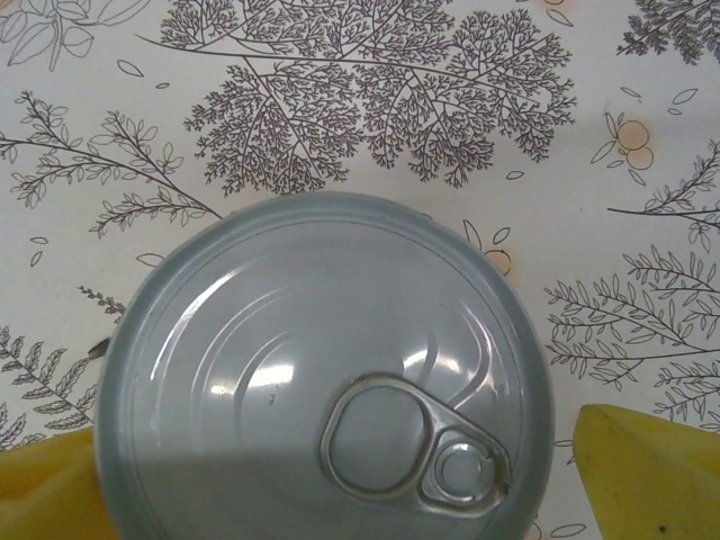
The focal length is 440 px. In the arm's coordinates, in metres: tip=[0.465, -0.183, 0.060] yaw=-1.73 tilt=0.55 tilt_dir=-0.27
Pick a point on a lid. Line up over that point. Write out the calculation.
Lid: pixel (323, 374)
Going straight down, the gripper lands at: (372, 430)
Offset right in the image ≈ -0.009 m
Offset up in the image ≈ 0.015 m
Image right, in the arm's axes = (cos(yaw), sin(yaw)) = (cos(-1.73), sin(-1.73)) = (-0.159, -0.987)
Image up, in the arm's axes = (-sin(yaw), cos(yaw)) = (0.987, -0.159)
Move = offset right × image right + offset up × image up = -0.009 × (-0.159, -0.987) + 0.015 × (0.987, -0.159) = (0.016, 0.006) m
Target = tip + move = (0.465, -0.183) + (0.016, 0.006) = (0.481, -0.177) m
Distance to move = √(0.016² + 0.006²) = 0.017 m
Lined up already (within 0.02 m)? 0.017 < 0.02, so yes
